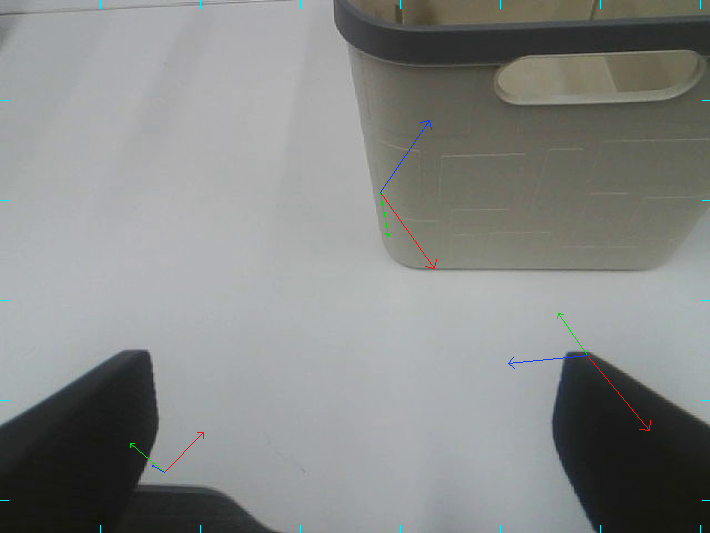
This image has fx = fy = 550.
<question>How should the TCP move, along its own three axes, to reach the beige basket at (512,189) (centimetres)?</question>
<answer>Right: 7.9 centimetres, up: 0.2 centimetres, forward: 16.0 centimetres.</answer>
